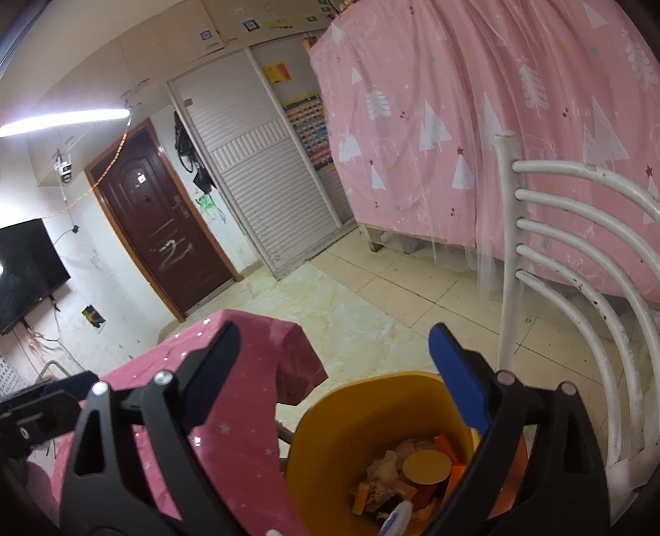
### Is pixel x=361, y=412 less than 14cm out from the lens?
Nope.

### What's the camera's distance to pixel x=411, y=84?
89.9cm.

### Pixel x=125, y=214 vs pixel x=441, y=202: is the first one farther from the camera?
Yep.

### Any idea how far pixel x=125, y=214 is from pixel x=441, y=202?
282.0cm.

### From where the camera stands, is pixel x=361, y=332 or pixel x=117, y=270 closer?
Pixel x=361, y=332.

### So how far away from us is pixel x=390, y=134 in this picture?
114.9cm.

